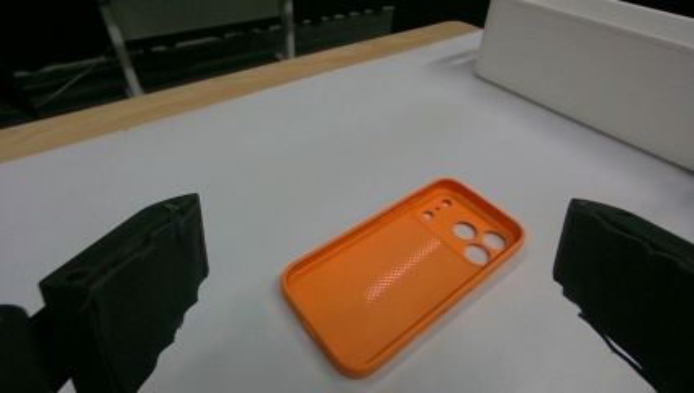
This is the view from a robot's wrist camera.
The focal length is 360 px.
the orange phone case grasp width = 8 centimetres
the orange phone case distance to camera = 21 centimetres
